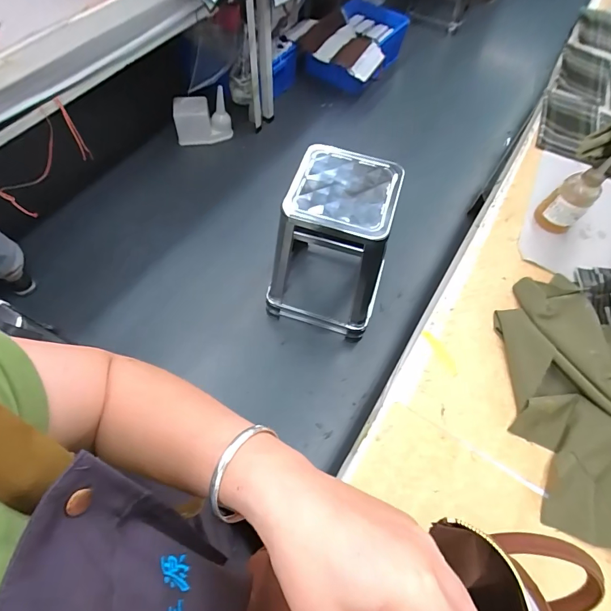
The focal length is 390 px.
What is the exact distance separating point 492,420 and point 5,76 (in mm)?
1222

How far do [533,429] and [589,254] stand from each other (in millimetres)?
348

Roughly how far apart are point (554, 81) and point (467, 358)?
0.723m

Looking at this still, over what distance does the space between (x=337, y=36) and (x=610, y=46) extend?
1339 mm

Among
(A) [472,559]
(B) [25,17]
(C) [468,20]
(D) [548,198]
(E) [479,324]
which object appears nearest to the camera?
(A) [472,559]

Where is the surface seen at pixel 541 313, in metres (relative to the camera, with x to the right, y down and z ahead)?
(0.362, 0.012, 0.596)

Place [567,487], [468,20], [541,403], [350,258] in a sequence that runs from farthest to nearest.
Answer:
[468,20] → [350,258] → [541,403] → [567,487]

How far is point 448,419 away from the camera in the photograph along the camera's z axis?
537 mm

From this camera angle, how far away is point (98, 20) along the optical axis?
916 millimetres

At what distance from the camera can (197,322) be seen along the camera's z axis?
1.538 metres

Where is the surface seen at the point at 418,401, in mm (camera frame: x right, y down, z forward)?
(157, 134, 541)

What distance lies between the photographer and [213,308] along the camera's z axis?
1.562 m

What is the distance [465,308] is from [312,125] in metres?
1.832

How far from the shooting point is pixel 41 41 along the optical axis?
86.9 centimetres

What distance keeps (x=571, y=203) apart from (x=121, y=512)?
754mm

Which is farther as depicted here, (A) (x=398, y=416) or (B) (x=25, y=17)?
(B) (x=25, y=17)

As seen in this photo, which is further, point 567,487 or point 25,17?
point 25,17

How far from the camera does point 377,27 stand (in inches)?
74.49

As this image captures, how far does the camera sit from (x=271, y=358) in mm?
1403

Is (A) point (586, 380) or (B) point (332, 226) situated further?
(B) point (332, 226)

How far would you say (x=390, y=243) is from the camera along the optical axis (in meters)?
1.754

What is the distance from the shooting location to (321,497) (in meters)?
0.207

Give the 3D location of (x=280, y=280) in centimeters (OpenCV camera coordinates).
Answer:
(-8.2, -8.0, 125.9)
